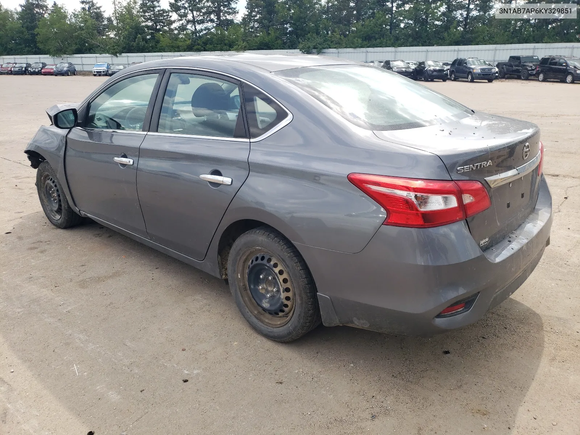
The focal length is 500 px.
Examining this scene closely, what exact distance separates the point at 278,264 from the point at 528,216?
5.11 ft

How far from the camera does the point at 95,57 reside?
216 feet

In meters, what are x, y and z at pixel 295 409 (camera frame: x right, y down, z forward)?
(0.03, 0.99, 2.59)

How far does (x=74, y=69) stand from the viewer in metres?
54.4

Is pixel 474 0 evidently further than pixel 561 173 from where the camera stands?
Yes

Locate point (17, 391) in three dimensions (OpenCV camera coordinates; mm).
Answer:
(-1495, 957, 2771)

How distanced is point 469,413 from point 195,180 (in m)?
2.10

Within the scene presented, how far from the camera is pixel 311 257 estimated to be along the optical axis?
8.97 ft

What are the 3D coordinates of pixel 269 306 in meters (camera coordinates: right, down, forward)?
(-0.13, 0.56, 3.17)

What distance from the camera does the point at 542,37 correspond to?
4750cm

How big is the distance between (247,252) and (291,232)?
18.9 inches

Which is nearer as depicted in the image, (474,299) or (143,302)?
(474,299)

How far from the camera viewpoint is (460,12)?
190ft

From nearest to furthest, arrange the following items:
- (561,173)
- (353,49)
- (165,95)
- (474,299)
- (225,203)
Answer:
(474,299) → (225,203) → (165,95) → (561,173) → (353,49)

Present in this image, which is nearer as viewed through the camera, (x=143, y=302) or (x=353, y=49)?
(x=143, y=302)

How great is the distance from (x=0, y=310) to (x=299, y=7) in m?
69.2

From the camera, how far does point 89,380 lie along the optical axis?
2855mm

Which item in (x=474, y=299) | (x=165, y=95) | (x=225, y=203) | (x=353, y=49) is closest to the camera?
(x=474, y=299)

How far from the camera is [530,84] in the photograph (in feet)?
91.1

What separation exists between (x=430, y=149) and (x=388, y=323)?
35.6 inches

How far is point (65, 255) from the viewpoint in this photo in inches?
181

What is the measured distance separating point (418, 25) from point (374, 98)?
60730 mm

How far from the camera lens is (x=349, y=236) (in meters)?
2.54
